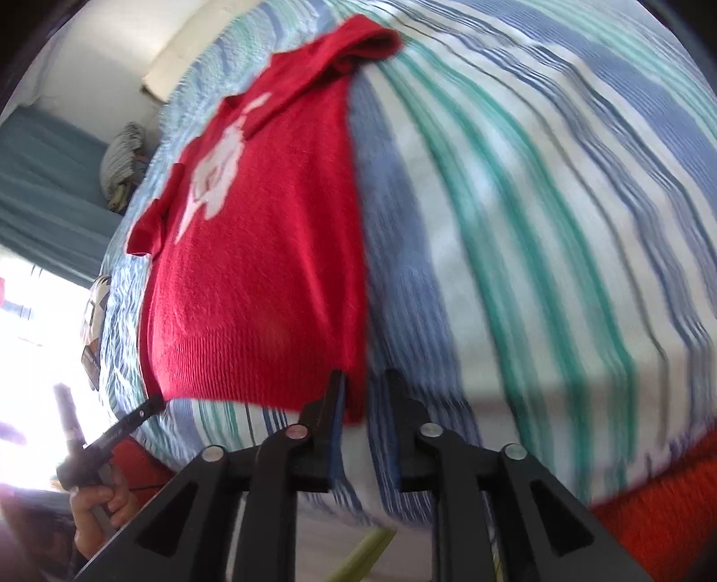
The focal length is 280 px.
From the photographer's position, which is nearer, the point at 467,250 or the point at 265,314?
the point at 467,250

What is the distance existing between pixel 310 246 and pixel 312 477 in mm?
125

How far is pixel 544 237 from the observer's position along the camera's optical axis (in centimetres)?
10.2

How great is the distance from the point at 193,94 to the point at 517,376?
1.865 metres

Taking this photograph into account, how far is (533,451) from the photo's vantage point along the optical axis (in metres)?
0.088

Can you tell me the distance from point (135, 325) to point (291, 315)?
409 millimetres

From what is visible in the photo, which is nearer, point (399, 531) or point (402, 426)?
point (402, 426)

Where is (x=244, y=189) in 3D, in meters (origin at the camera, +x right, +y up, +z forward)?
(-0.109, 0.106, 0.225)

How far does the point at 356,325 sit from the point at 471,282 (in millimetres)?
59

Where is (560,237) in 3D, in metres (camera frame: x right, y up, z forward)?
(0.087, 0.030, 0.097)

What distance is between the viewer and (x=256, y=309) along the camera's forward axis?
166 mm

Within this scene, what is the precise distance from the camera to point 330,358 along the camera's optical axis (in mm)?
141

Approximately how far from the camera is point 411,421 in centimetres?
8.7

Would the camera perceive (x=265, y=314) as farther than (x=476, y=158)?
Yes

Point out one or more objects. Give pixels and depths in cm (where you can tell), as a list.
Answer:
- sweater [260, 278]: 17.4 cm
- teal curtain [40, 188]

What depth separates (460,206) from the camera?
0.415 feet

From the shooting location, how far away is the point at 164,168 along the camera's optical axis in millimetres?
688

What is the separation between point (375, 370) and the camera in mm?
132
